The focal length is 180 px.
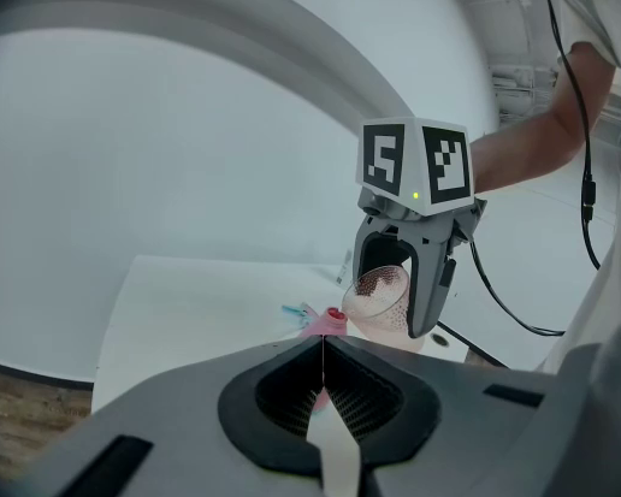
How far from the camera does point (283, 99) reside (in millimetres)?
476

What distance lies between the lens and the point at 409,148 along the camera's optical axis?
0.099m

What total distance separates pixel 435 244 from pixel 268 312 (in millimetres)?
351

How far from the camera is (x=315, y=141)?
23.22 inches

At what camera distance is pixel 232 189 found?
515mm

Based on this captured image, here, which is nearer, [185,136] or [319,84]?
[185,136]

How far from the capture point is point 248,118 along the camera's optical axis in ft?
1.492

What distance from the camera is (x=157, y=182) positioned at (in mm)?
394

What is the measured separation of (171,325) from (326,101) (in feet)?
2.538

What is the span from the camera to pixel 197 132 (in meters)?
0.404

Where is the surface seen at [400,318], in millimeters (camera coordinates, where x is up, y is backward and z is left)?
(-69, -159, -87)

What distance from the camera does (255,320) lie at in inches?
13.76

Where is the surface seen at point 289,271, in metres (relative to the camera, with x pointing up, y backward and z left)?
(-0.079, -0.624, 0.073)

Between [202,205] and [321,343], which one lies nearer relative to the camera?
[321,343]

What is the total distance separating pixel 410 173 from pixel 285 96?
1.921ft

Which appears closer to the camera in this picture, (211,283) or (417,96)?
(211,283)

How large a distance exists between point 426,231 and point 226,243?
22.11 inches

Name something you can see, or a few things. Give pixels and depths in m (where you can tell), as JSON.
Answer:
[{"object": "container", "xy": [327, 323], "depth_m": 0.189}, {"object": "cup", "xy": [378, 295]}]
